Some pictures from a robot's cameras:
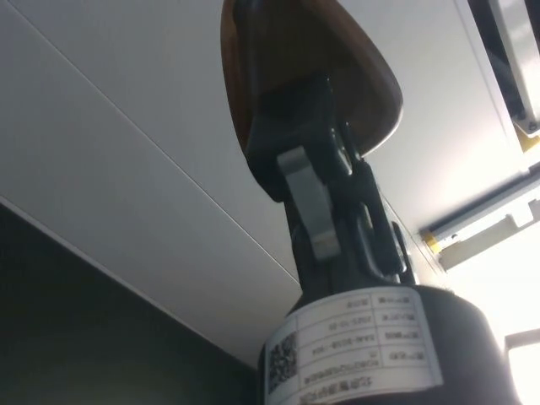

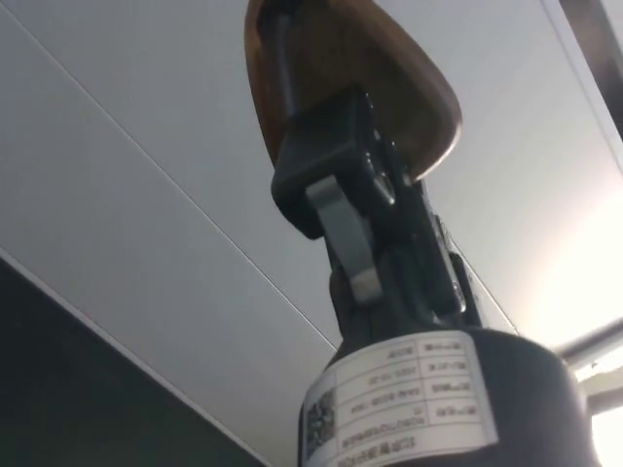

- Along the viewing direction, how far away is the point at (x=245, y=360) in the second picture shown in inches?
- The picture puts the point at (x=245, y=360) in the second picture shown at a depth of 62.8 inches.
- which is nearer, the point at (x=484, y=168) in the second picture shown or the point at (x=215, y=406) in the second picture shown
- Looking at the point at (x=484, y=168) in the second picture shown and the point at (x=215, y=406) in the second picture shown, the camera sits closer to the point at (x=484, y=168) in the second picture shown.
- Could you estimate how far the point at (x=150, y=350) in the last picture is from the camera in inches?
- In camera coordinates, the point at (x=150, y=350) in the last picture has a depth of 61.3 inches.
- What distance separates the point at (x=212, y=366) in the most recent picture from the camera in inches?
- The z-distance from the camera to the point at (x=212, y=366) in the most recent picture is 63.1 inches.
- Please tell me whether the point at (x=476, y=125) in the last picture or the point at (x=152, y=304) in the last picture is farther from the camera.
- Between the point at (x=476, y=125) in the last picture and the point at (x=152, y=304) in the last picture, the more distant from the lens is the point at (x=152, y=304) in the last picture.
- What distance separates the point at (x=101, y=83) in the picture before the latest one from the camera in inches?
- The point at (x=101, y=83) in the picture before the latest one lies at roughly 35.1 inches from the camera.
